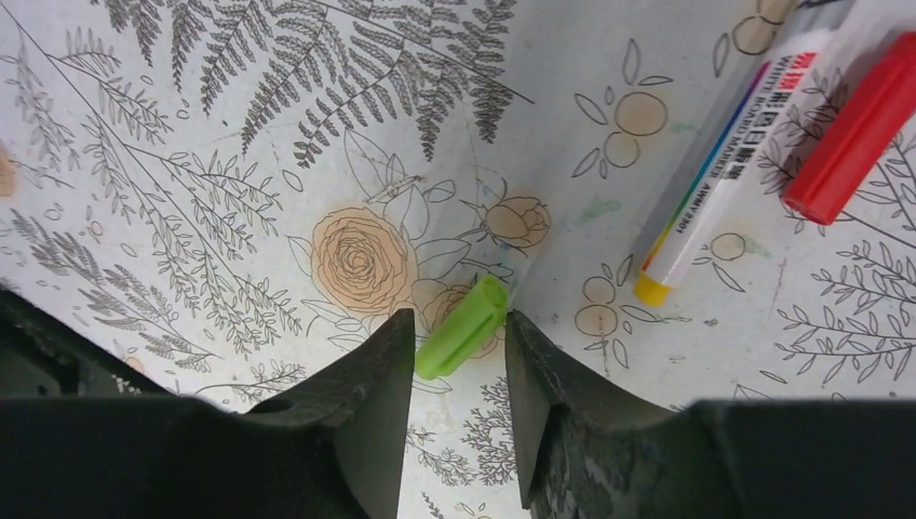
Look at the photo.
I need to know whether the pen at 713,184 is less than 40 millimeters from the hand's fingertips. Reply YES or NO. NO
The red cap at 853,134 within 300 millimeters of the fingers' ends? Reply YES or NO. YES
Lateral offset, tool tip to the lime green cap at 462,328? right by 1 millimeter
